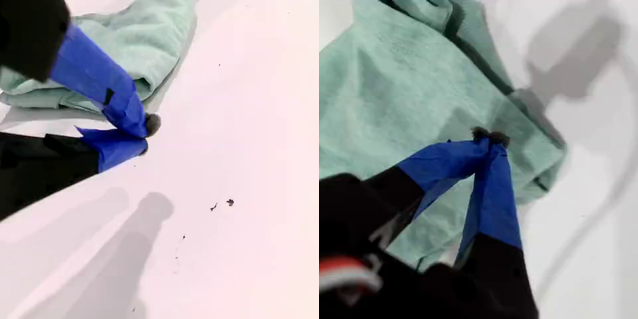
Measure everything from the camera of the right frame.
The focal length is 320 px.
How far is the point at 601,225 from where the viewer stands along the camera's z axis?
19.0 centimetres

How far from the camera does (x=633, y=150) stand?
173mm

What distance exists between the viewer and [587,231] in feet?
0.636

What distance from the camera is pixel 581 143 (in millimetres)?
181

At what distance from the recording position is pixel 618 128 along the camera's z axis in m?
0.172

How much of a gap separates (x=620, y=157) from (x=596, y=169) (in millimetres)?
14

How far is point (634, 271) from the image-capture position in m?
0.190

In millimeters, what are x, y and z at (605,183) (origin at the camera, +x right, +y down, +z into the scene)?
(71, 14, 183)

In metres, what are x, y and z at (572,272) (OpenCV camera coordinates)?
(0.059, 0.070, 0.204)

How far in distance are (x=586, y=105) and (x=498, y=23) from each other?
6.6cm

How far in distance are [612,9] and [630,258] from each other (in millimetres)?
136

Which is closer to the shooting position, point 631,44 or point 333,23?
point 631,44

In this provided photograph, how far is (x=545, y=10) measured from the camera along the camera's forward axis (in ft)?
0.555

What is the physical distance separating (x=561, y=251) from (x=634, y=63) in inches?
4.52

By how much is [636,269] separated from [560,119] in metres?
0.098

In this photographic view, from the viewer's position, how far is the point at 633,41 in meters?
0.159

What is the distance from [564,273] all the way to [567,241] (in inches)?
0.89

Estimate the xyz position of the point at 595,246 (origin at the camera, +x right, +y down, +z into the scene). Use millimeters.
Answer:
(69, 52, 194)

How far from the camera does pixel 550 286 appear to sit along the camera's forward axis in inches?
8.37
